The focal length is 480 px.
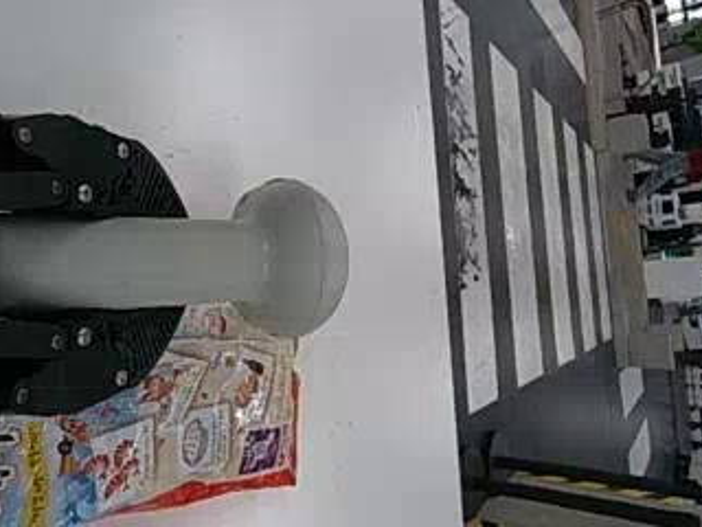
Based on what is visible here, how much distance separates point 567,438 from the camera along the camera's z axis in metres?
3.769

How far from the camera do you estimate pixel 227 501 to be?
0.316 metres

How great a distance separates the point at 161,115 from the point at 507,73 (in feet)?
11.687

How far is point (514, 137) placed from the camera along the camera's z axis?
11.137ft

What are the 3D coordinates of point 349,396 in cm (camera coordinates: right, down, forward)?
(-0.2, 12.0, 43.2)

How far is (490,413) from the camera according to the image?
2.605 m

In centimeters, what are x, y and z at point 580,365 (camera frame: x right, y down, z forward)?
(202.8, 90.8, 431.3)

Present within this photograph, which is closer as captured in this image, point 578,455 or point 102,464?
point 102,464

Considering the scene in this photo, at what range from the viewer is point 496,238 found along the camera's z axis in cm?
292.5

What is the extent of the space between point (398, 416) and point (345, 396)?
0.092 m

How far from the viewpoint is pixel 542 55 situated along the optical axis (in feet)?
13.984

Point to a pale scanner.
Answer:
(292, 258)

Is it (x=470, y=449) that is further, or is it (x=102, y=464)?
(x=470, y=449)

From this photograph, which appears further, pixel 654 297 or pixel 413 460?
pixel 654 297

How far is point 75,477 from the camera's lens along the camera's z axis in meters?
0.202

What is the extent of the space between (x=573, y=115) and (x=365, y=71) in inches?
207.71

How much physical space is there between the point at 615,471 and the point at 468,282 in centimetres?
398.2

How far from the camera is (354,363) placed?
1.451ft
